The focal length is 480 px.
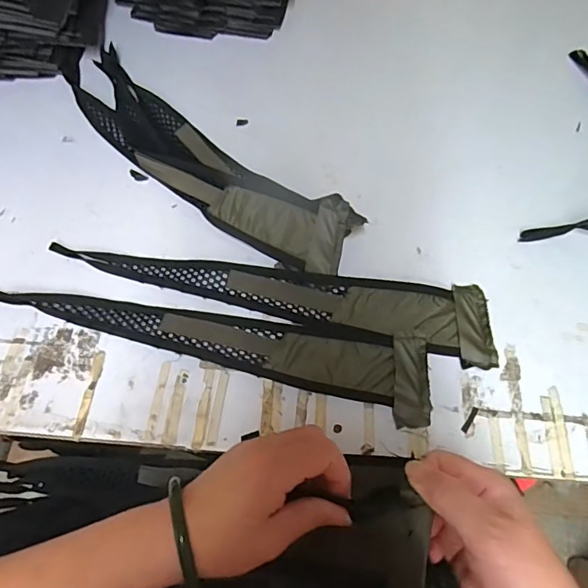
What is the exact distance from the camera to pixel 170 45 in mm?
700

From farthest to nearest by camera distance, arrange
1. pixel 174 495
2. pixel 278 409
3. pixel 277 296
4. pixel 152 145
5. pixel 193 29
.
pixel 193 29 → pixel 152 145 → pixel 277 296 → pixel 278 409 → pixel 174 495

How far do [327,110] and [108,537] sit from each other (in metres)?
0.557

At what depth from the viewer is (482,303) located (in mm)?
507

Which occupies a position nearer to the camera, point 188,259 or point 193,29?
point 188,259

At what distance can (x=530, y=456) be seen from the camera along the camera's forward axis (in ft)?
1.460

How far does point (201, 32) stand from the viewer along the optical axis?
2.329ft

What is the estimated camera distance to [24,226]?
1.873 feet

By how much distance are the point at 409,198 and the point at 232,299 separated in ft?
0.800

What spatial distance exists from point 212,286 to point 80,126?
11.86 inches

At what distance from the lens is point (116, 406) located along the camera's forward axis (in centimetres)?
47.3

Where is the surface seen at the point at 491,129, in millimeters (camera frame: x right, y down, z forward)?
(257, -213, 627)

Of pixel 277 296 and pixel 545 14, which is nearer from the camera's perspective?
pixel 277 296

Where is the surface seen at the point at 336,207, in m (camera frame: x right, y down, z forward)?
(0.045, -0.091, 0.507)

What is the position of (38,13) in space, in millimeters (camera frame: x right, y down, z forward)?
(-313, -343, 591)

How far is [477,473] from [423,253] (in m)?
0.285

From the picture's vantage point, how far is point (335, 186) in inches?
22.89

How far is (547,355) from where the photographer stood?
48.8 centimetres

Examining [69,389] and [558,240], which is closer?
[69,389]

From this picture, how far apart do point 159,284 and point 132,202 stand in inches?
4.81

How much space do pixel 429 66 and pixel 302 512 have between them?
62.0 centimetres

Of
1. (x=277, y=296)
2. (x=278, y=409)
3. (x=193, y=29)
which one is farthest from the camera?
(x=193, y=29)

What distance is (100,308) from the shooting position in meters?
0.513
